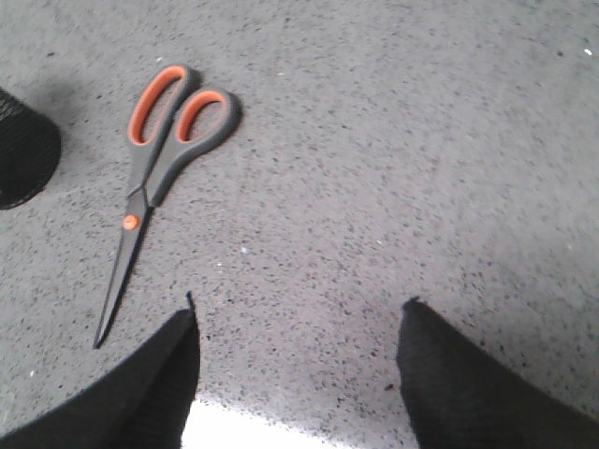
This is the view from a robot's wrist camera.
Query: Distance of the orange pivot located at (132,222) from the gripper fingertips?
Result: Roughly 21.7 cm.
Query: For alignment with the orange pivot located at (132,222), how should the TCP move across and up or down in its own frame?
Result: Left: 11.0 cm; down: 3.9 cm.
